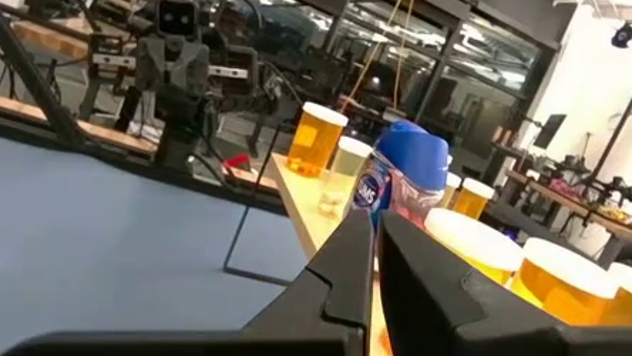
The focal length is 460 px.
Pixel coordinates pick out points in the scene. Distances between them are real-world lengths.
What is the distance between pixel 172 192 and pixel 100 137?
0.130 m

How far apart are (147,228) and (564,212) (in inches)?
124.96

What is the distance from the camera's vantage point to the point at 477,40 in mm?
3997

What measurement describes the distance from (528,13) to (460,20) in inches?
26.30

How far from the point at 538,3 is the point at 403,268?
4614 millimetres

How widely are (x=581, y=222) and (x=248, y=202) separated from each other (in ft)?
9.673

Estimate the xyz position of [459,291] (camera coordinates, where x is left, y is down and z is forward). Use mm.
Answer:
(-21, 17, 68)

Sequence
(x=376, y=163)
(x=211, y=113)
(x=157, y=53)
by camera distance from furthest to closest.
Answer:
(x=211, y=113) > (x=157, y=53) > (x=376, y=163)

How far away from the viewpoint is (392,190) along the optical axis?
0.951 feet

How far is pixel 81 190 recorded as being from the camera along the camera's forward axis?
0.606 m

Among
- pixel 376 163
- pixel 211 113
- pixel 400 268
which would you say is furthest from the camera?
pixel 211 113

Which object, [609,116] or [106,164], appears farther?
[609,116]

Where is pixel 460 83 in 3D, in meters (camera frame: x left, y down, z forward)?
(-1.292, -0.846, 4.064)

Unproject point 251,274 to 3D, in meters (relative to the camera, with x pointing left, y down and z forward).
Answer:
(0.076, 0.113, 0.560)

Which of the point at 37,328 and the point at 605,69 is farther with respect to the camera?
the point at 605,69

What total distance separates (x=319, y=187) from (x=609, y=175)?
357.8 centimetres

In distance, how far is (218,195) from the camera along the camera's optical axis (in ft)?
2.473

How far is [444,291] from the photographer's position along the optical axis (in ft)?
0.226

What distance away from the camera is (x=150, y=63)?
0.545 metres

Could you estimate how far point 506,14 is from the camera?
3.972 m

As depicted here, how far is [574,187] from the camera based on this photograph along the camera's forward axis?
327.7 cm

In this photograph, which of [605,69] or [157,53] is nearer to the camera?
[157,53]

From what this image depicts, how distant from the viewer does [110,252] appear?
49.3cm
